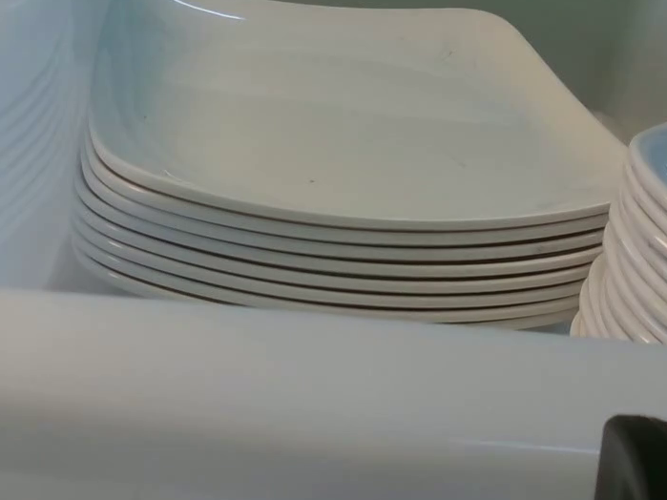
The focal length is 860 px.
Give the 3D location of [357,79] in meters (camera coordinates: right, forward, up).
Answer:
(0.012, 0.440, 0.087)

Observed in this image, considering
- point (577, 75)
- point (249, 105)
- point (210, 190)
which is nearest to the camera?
point (210, 190)

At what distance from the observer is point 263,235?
1.001ft

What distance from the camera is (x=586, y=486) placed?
122mm

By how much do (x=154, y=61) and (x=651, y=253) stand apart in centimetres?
25.6

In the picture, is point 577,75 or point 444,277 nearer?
point 444,277

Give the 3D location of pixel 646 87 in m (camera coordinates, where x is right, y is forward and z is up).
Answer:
(0.197, 0.541, 0.102)

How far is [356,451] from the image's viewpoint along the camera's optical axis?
0.12 metres

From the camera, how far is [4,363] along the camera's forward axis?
128 millimetres

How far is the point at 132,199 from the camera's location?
0.30m

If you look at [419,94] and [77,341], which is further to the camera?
[419,94]

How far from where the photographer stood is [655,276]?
0.844 ft

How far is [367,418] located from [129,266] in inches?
8.19

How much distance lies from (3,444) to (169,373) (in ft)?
0.09

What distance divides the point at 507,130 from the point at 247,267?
159 mm

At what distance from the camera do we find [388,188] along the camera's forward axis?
34.2cm

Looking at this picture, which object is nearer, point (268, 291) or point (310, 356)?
point (310, 356)

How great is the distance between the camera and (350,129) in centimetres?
39.1

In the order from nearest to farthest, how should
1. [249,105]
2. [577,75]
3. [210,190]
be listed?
[210,190] → [249,105] → [577,75]

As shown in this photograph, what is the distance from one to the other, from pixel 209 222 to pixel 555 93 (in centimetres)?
20.8

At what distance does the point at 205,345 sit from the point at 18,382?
27mm

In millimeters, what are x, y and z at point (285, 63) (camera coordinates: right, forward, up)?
(-24, 442, 96)

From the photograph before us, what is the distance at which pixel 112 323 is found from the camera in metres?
0.14
